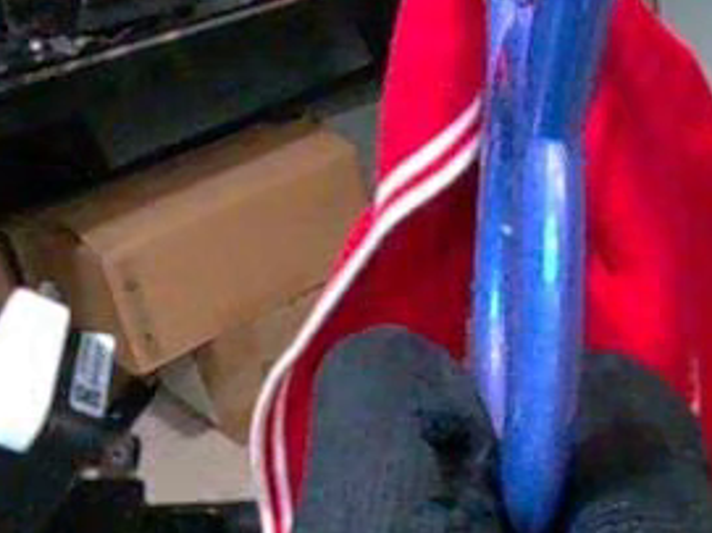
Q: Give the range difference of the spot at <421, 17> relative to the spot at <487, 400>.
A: 0.082 m.
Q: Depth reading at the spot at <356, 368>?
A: 0.080 m.
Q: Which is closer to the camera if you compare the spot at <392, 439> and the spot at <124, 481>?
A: The spot at <392, 439>.
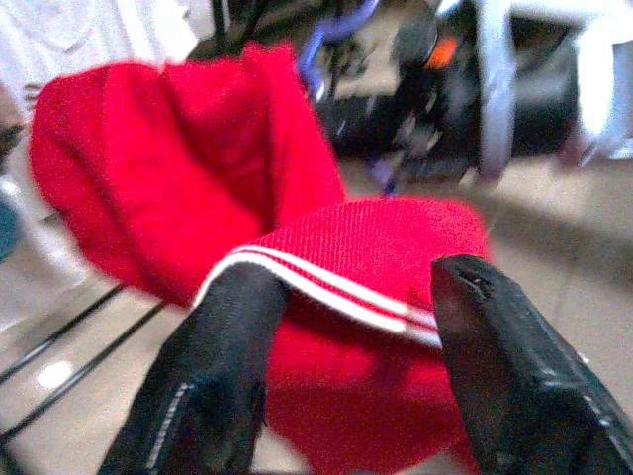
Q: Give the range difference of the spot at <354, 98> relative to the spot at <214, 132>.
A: 0.032 m.
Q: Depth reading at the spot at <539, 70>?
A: 0.152 m.
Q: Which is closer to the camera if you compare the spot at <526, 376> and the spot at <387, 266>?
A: The spot at <526, 376>.
